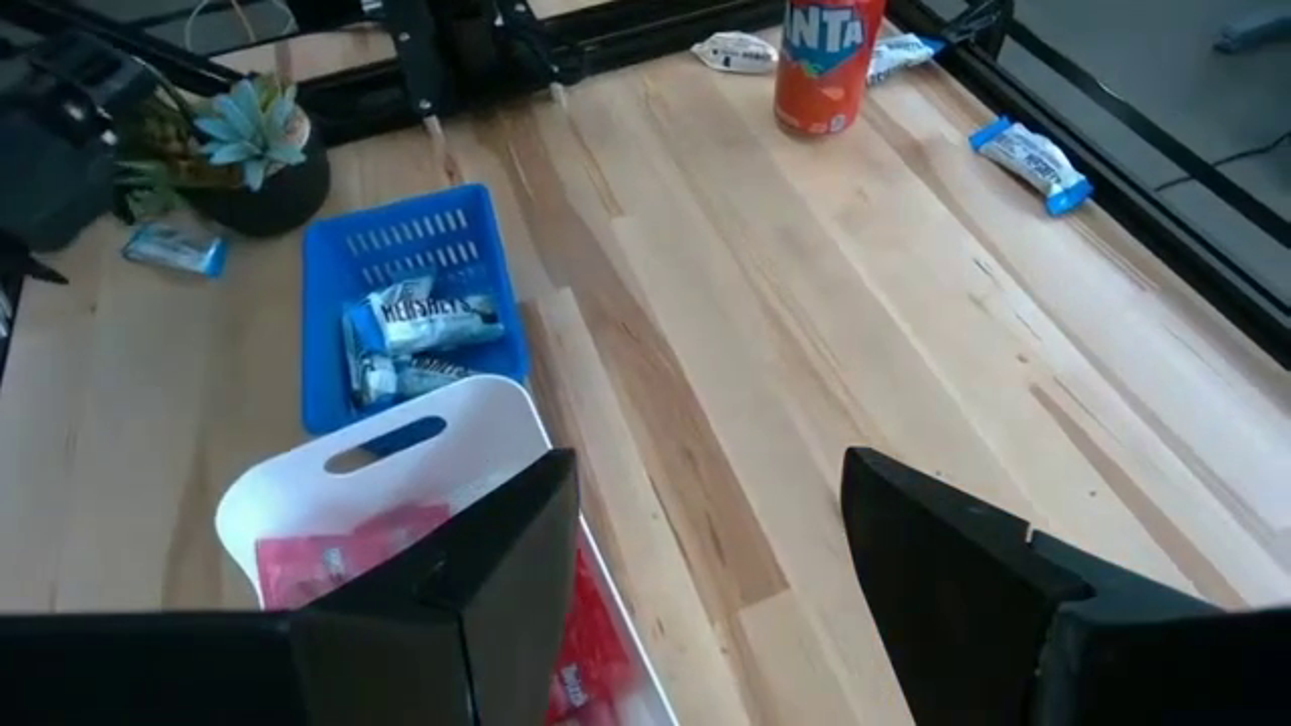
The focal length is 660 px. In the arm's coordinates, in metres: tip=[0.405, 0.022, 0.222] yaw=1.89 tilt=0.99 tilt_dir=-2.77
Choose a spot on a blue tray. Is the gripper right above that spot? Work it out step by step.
Blue tray: pixel (374, 249)
Where the gripper would land: (721, 699)
Error right in the picture: about -0.206 m
Error up in the picture: about 0.251 m
Picture right, in the arm's axes = (cos(yaw), sin(yaw)) = (cos(1.89), sin(1.89)) = (-0.314, 0.949)
Picture up, in the arm's axes = (-sin(yaw), cos(yaw)) = (-0.949, -0.314)
Move = error right * picture right + error up * picture up = -0.206 * (-0.314, 0.949) + 0.251 * (-0.949, -0.314) = (-0.174, -0.274) m
Target = tip + move = (0.405, 0.022) + (-0.174, -0.274) = (0.231, -0.252) m
Distance to move = sqrt((-0.174)^2 + (-0.274)^2) = 0.325 m
Lined up (within 0.02 m)? 0.325 >= 0.02, so no
